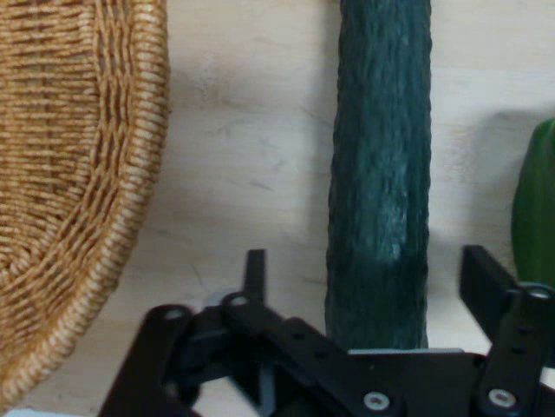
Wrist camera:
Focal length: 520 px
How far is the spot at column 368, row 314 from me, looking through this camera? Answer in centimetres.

19.1

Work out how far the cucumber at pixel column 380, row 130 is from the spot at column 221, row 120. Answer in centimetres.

7.4

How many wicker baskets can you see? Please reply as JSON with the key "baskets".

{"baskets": 1}

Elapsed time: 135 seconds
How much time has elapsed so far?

So far, 135 seconds have elapsed.

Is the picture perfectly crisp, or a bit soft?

A bit soft

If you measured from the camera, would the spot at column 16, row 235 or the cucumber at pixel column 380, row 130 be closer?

cucumber at pixel column 380, row 130

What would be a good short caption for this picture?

Robot gripper reaching over a table

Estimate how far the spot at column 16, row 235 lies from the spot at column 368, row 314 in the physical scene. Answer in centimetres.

15.5

